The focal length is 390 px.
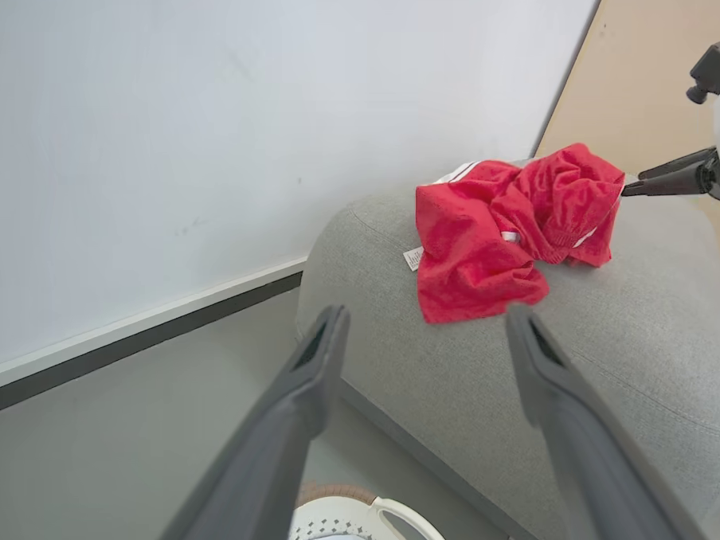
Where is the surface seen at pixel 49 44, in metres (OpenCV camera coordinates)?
(-0.300, -0.219, 0.409)

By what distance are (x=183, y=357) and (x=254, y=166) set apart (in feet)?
1.088

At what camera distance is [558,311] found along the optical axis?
386 millimetres

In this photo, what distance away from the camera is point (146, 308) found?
642 mm

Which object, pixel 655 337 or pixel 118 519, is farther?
pixel 118 519

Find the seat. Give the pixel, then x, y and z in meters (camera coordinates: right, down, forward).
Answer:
(625, 338), at (0.274, 0.071, 0.360)

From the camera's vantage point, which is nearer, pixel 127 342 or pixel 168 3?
pixel 168 3

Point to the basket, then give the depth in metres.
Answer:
(355, 514), 0.388 metres

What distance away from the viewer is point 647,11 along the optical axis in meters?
1.104

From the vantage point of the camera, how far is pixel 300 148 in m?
0.706

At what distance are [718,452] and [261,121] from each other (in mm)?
704

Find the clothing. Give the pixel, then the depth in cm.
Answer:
[514,228], 39.0 cm

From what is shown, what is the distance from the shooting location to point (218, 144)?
59.4 cm

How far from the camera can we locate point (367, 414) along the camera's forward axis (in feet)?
1.829

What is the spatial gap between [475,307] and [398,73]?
0.575 m

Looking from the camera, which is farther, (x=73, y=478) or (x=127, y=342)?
(x=127, y=342)

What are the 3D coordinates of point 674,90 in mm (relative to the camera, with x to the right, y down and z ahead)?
(1017, -593, 1119)

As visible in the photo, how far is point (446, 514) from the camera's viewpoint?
51.5 cm

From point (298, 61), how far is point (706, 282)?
2.276 feet

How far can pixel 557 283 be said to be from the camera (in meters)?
0.412
